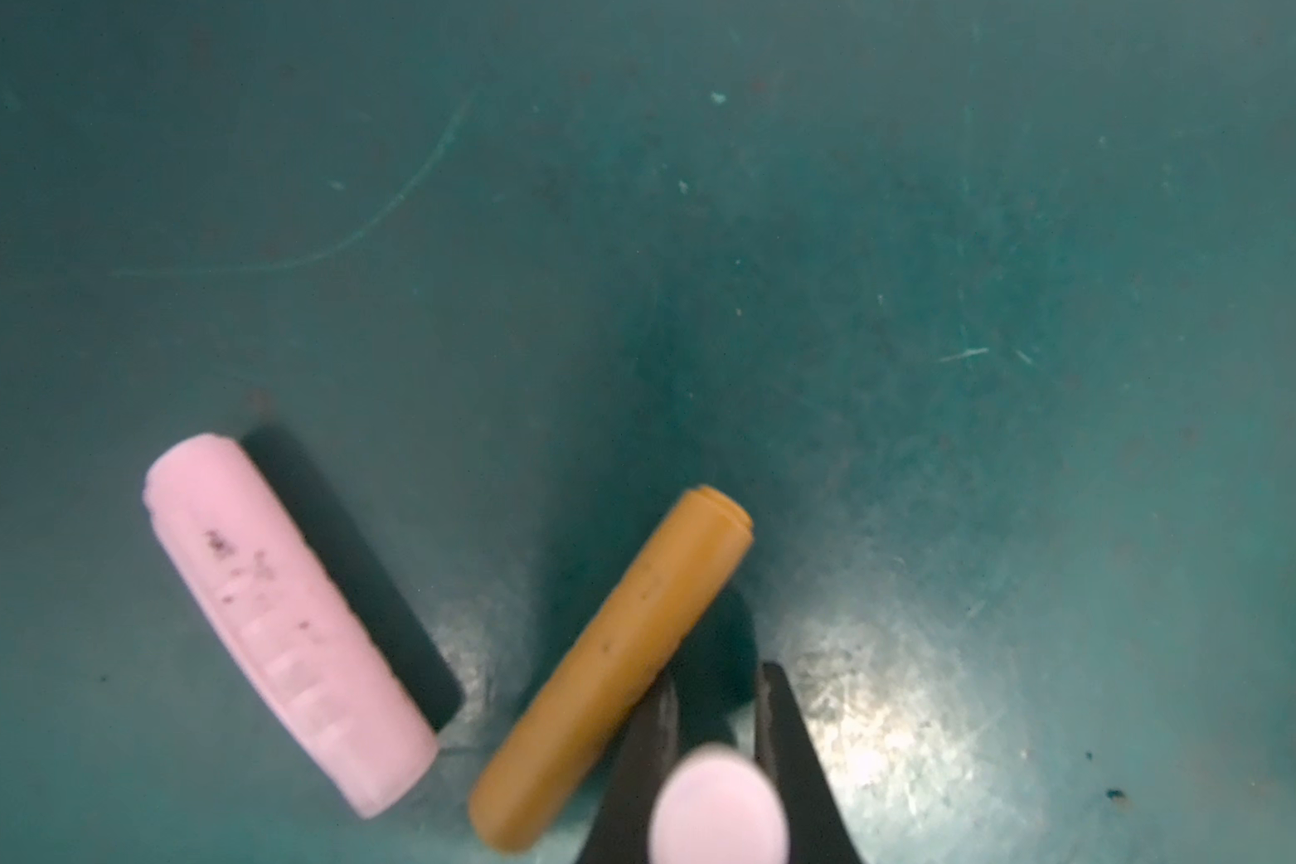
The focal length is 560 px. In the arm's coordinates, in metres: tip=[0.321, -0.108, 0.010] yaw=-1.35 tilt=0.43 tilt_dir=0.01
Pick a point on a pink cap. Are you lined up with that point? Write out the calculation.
Pink cap: at (720, 827)
Going straight down, the gripper lands at: (697, 685)
Error right in the image ≈ -0.001 m
Error up in the image ≈ 0.007 m (measured in the arm's xy plane; from this camera angle, the point appears below the landing spot)
Image right, in the arm's axes = (cos(yaw), sin(yaw)) = (cos(-1.35), sin(-1.35)) = (0.219, -0.976)
Image up, in the arm's axes = (-sin(yaw), cos(yaw)) = (0.976, 0.219)
Move = error right * image right + error up * image up = -0.001 * (0.219, -0.976) + 0.007 * (0.976, 0.219) = (0.007, 0.003) m
New position = tip + move = (0.321, -0.108) + (0.007, 0.003) = (0.328, -0.105) m
Length of the move = sqrt(0.007^2 + 0.003^2) = 0.008 m
Lined up (within 0.02 m)? 0.008 < 0.02, so yes
